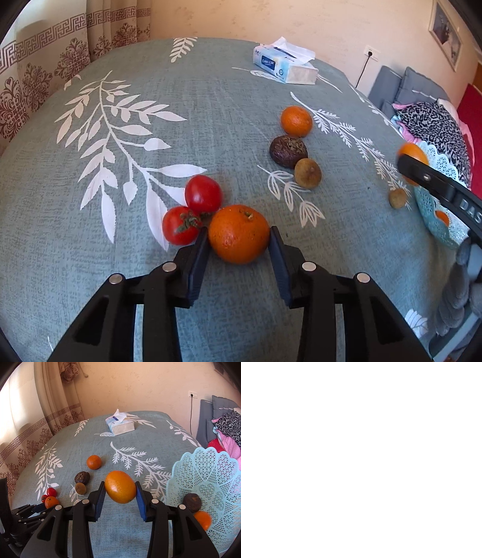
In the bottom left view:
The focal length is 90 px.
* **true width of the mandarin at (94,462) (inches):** 1.7
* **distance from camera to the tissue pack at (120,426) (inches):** 13.3
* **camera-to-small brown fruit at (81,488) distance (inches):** 7.2
